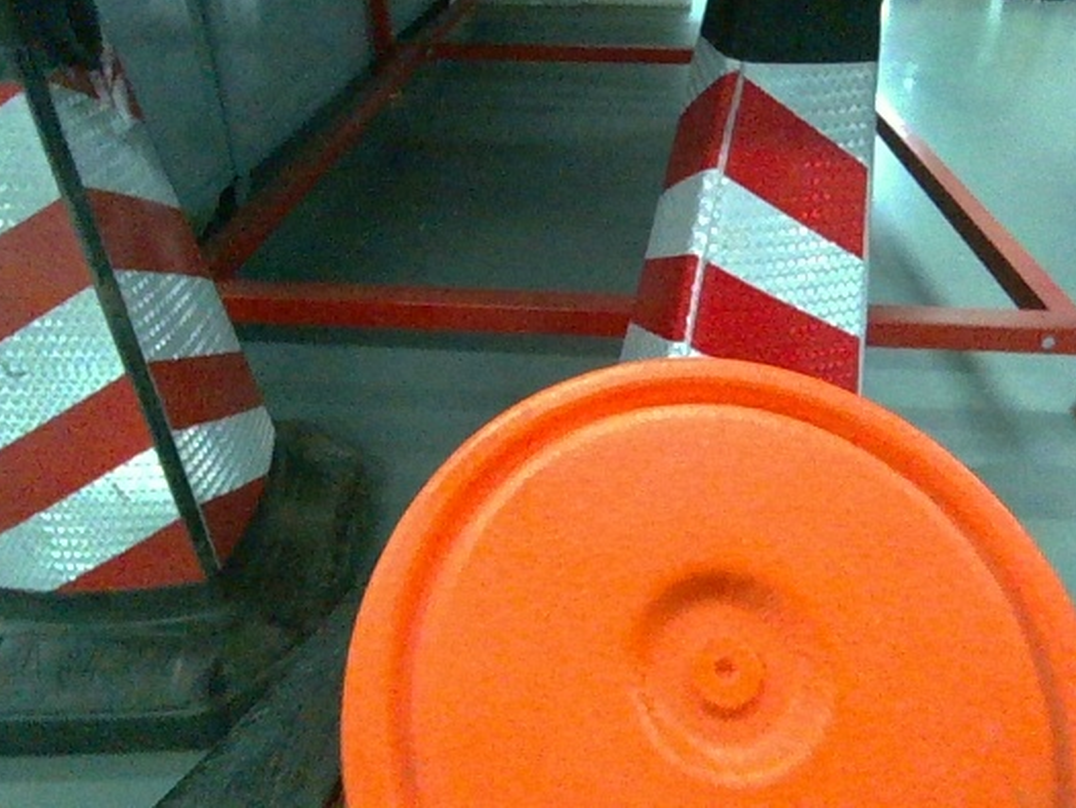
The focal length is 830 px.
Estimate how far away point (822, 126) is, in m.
0.552
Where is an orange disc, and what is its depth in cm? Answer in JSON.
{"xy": [734, 614], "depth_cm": 6.6}
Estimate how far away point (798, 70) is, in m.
0.536
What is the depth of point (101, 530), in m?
0.636
